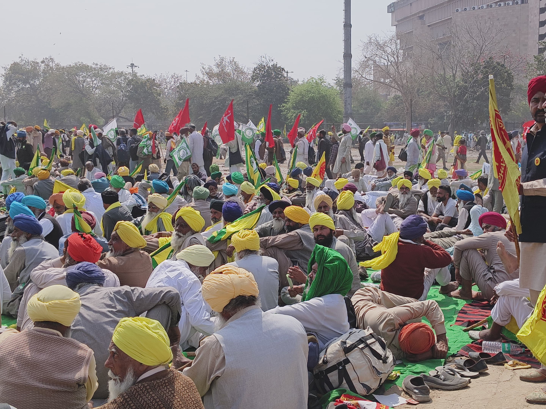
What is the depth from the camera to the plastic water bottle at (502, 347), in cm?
482.0
